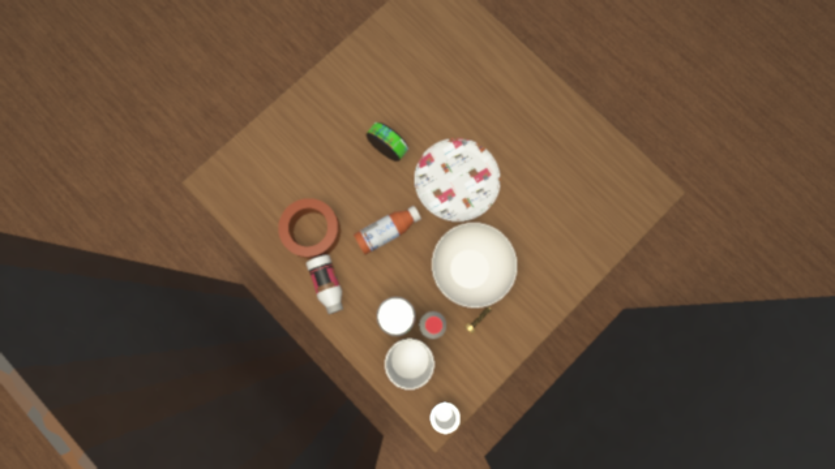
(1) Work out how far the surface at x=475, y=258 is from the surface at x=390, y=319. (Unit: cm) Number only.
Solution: 23
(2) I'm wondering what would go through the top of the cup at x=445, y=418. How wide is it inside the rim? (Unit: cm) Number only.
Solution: 4
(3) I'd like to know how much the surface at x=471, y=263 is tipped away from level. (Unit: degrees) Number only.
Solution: 0
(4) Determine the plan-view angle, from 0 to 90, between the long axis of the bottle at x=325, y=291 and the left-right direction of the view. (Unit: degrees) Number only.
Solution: 69
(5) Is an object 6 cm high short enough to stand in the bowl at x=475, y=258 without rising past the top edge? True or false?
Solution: True
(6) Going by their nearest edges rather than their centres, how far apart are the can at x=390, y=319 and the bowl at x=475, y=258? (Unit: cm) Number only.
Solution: 6
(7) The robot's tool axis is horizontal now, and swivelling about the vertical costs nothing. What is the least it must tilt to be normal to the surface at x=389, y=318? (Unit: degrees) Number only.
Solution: 90
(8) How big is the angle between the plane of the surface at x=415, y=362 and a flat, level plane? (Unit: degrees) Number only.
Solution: 0
